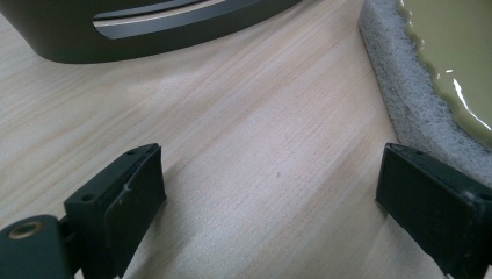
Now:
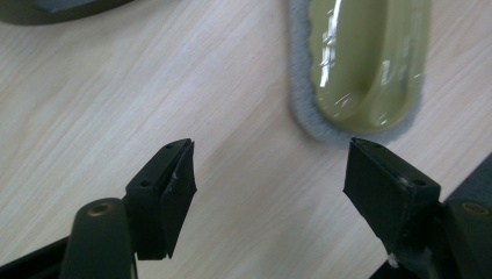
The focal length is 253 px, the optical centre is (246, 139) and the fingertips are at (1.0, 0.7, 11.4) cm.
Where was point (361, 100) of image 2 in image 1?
out of view
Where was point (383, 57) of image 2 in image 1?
out of view
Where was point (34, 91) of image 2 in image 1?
[47, 125]
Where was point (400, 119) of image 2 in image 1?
out of view
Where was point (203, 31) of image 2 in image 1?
[270, 70]
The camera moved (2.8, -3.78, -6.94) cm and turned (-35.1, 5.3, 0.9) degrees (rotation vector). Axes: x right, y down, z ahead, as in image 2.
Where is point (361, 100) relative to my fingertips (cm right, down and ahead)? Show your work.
Same point in image 1: out of view, so can't triangulate
Depth by eye ≈ 13.6 cm
Right of the camera = (x − centre x) × depth ÷ focal length = (361 − 246) × 13.6 ÷ 253 = 6.2 cm
Down from the camera = (y − centre y) × depth ÷ focal length = (100 − 139) × 13.6 ÷ 253 = -2.1 cm
From the fingertips = (right, down, depth) − fingertips = (6.2, -2.1, 13.6) − (1.0, 0.7, 11.4) = (5.2, -2.8, 2.2) cm
Would the fingertips close on that exact spot? no
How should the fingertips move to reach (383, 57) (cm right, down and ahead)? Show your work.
Same point in image 1: out of view, so can't triangulate
Depth by eye ≈ 13.0 cm
Right of the camera = (x − centre x) × depth ÷ focal length = (383 − 246) × 13.0 ÷ 253 = 7.0 cm
Down from the camera = (y − centre y) × depth ÷ focal length = (57 − 139) × 13.0 ÷ 253 = -4.2 cm
From the fingertips = (right, down, depth) − fingertips = (7.0, -4.2, 13.0) − (1.0, 0.7, 11.4) = (6.0, -4.9, 1.6) cm
Would the fingertips close on that exact spot? no
